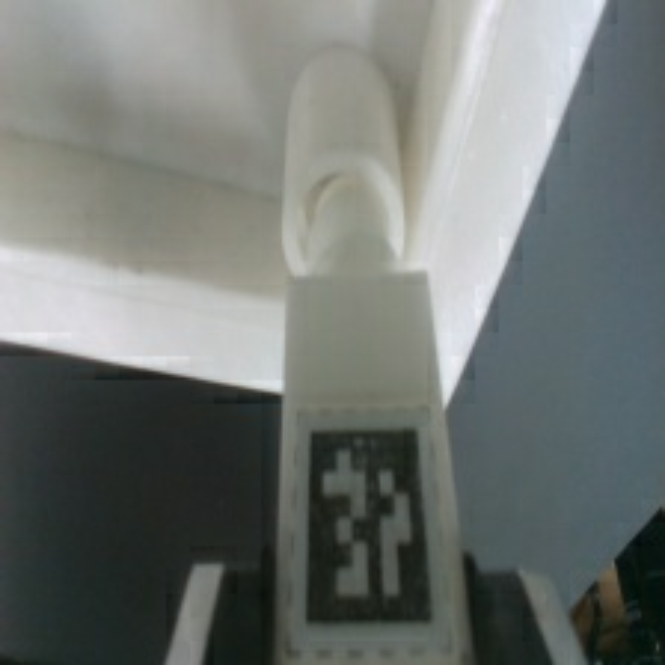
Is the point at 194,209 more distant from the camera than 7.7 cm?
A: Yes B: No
A
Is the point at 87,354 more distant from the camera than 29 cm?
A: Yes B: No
B
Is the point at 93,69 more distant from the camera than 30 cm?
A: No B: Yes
A
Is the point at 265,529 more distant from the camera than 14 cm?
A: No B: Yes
B
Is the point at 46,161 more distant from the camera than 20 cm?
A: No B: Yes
A
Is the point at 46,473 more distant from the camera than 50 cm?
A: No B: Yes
A
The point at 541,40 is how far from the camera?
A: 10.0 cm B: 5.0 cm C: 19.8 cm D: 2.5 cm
A
